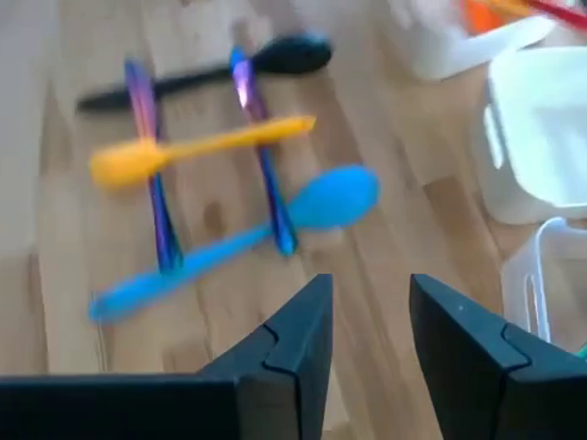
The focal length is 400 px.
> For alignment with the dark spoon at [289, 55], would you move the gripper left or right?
The lateral correction needed for the dark spoon at [289, 55] is to the left.
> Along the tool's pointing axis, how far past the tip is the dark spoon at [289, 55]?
Depth-wise, along the approach, the dark spoon at [289, 55] lies in front of the fingers by 0.354 meters.
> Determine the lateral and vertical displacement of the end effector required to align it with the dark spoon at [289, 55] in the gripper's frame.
The alignment correction needed for the dark spoon at [289, 55] in the end effector's frame is 0.064 meters left and 0.072 meters up.
